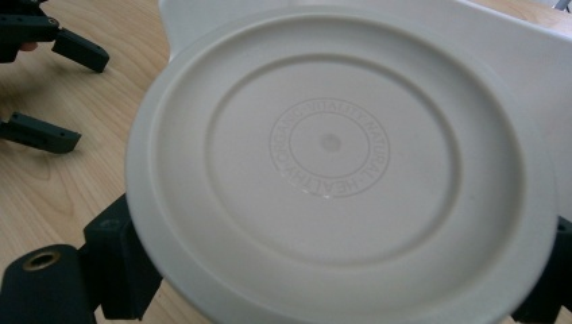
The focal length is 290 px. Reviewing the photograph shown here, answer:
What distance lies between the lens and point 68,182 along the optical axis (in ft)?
0.693

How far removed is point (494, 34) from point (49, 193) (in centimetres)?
31.0

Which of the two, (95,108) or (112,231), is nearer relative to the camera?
(112,231)

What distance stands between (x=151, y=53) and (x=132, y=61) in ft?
0.066

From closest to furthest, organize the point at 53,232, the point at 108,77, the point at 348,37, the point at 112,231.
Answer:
the point at 112,231 → the point at 348,37 → the point at 53,232 → the point at 108,77

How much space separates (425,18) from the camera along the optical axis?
0.636 ft

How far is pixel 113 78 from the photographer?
10.87 inches

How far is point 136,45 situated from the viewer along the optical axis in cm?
30.6

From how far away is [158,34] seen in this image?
0.315 m

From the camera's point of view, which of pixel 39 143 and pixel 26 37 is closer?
pixel 39 143

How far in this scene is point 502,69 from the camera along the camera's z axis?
0.582ft

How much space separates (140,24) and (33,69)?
114 mm

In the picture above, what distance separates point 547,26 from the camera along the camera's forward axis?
12.66 inches

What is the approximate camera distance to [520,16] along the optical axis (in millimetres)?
334

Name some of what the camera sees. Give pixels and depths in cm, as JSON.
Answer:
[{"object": "bin", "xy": [511, 61], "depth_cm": 17.3}]

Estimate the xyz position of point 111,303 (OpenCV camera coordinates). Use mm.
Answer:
(-41, 33, 68)

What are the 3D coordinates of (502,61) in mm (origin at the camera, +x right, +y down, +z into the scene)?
(131, -61, 176)

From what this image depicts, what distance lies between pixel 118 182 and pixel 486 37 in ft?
0.857
